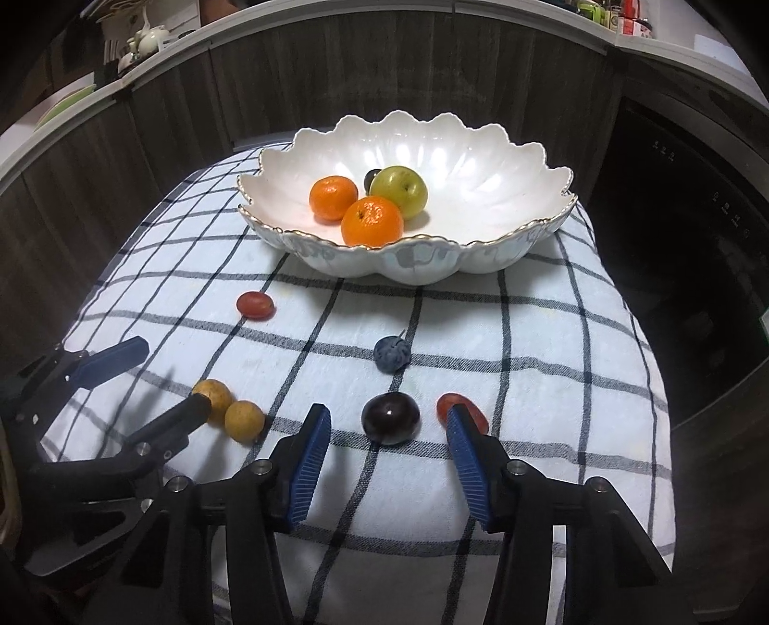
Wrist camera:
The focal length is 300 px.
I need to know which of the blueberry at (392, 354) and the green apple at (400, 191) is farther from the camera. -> the green apple
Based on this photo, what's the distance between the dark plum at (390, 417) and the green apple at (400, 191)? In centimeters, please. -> roughly 16.9 centimeters
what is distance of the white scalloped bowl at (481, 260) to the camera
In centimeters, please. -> roughly 15.8 centimeters
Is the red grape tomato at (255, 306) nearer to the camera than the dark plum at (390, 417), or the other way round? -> the dark plum
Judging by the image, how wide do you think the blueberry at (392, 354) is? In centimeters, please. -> roughly 2.2 centimeters
